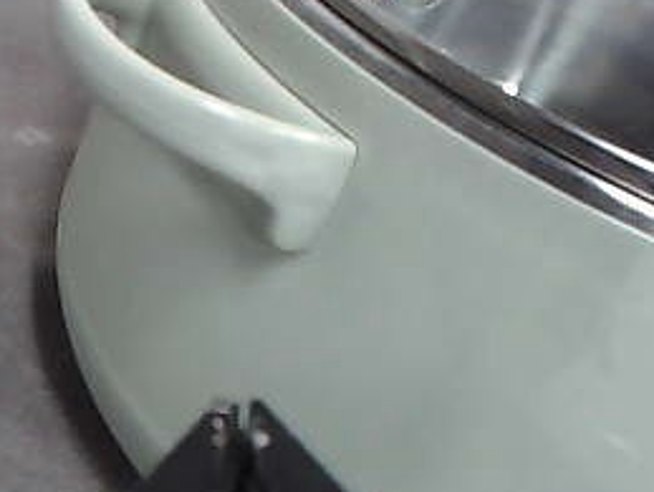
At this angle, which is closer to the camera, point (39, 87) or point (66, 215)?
point (66, 215)

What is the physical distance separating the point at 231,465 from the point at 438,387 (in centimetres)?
9.9

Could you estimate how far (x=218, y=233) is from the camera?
8.95 inches

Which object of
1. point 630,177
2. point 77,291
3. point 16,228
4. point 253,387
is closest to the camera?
point 630,177

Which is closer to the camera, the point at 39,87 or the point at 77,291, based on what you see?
the point at 77,291

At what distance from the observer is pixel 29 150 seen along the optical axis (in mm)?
374

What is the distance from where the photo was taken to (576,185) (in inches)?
7.17

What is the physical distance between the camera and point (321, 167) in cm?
19.8

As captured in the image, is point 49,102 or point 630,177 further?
point 49,102

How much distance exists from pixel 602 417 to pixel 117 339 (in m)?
0.113

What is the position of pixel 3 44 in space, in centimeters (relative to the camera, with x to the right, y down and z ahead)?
(-12.3, -7.7, 42.6)

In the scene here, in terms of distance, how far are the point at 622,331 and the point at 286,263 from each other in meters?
0.062

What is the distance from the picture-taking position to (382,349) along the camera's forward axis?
0.210 metres

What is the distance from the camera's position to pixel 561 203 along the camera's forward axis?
18.4cm

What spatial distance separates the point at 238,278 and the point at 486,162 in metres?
0.061

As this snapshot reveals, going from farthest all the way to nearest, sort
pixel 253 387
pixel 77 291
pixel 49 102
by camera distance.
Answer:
pixel 49 102 > pixel 77 291 > pixel 253 387

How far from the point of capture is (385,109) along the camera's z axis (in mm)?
194

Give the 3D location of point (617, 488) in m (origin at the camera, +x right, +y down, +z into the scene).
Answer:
(0.049, 0.041, 0.203)

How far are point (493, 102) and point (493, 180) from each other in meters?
0.013

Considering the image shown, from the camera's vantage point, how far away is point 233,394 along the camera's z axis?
0.234 m

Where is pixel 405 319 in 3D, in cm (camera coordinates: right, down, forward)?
(1.4, 1.3, 20.6)

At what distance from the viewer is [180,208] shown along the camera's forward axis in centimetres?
23.5
